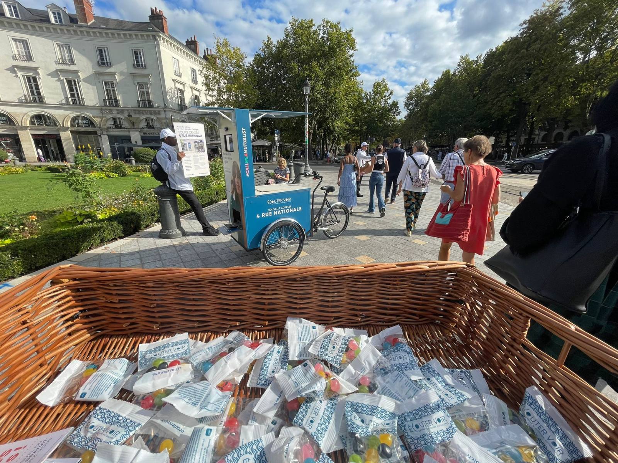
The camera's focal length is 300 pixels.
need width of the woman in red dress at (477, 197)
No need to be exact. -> 0.5 meters.
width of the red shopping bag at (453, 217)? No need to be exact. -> 0.3 meters.
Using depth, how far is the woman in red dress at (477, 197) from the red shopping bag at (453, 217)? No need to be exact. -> 0.3 meters.
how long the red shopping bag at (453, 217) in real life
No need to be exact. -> 0.7 meters.
